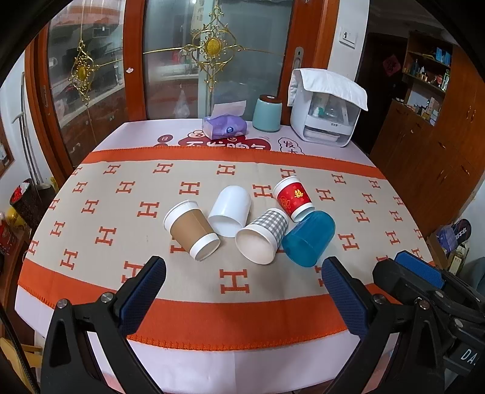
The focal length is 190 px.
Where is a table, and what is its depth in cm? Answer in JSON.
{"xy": [90, 212], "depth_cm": 33.4}
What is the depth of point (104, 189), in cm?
38.8
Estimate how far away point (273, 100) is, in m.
0.614
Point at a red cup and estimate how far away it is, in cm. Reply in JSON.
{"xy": [292, 197], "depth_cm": 36.1}
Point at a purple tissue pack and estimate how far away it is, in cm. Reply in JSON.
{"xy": [224, 127], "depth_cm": 58.3}
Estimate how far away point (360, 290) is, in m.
0.071
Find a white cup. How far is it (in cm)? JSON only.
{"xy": [231, 208], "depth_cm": 31.8}
